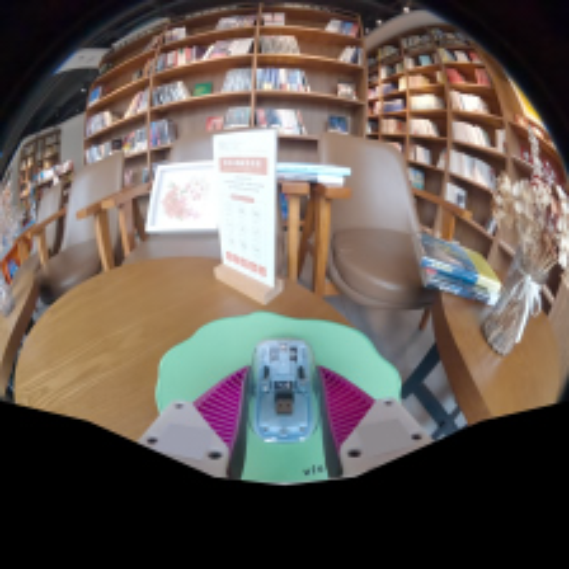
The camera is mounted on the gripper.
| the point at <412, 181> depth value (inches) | 91 |
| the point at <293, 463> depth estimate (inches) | 5 |
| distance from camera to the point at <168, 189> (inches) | 29 |
